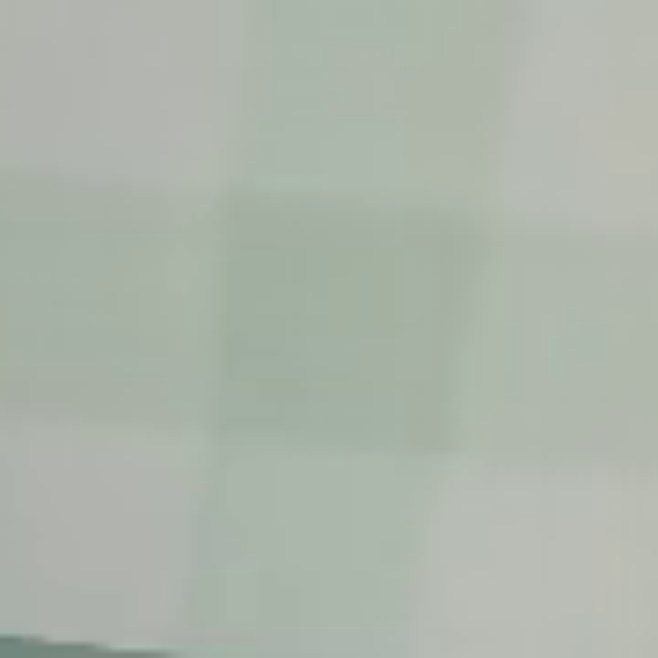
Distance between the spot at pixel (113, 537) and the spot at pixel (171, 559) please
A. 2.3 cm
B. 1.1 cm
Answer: B. 1.1 cm
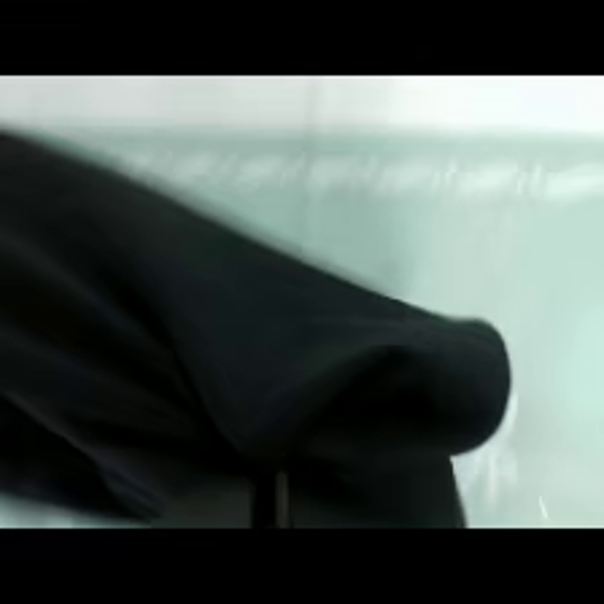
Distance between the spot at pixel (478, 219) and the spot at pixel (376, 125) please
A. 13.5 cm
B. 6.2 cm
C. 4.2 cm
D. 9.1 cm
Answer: B. 6.2 cm
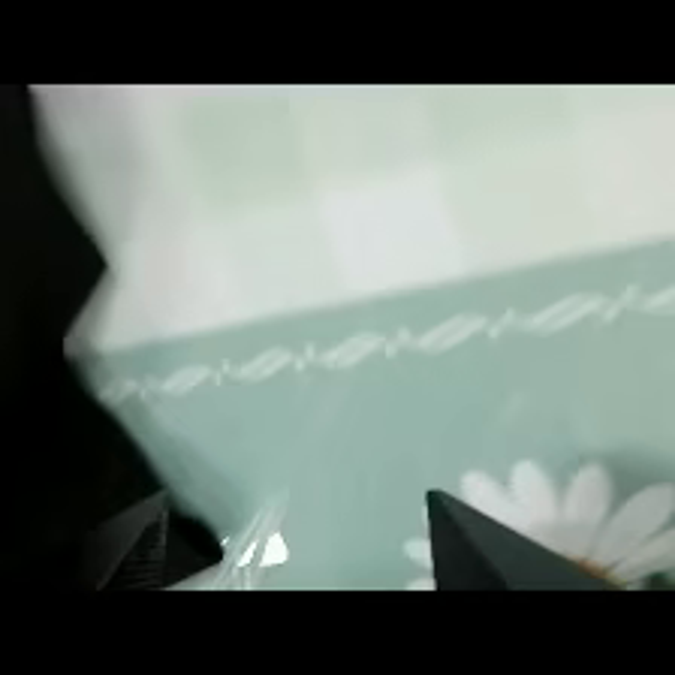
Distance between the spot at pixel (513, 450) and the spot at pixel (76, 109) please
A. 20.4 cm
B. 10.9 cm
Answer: A. 20.4 cm
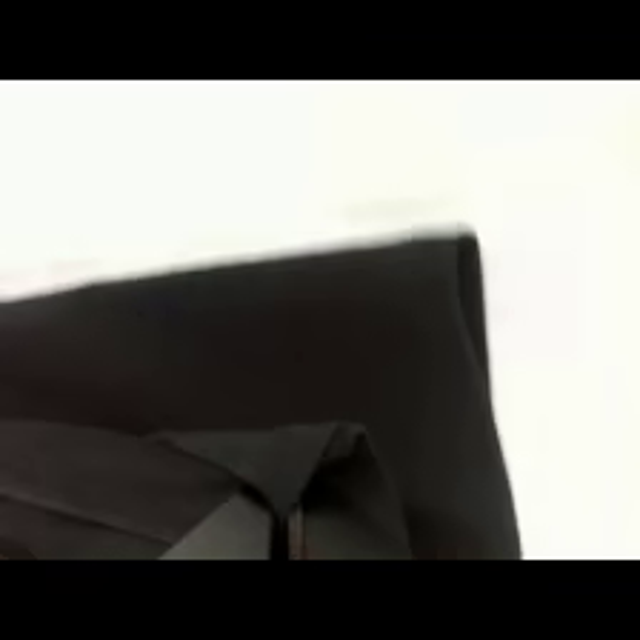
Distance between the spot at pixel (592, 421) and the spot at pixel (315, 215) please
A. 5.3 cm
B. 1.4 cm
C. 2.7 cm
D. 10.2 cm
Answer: D. 10.2 cm
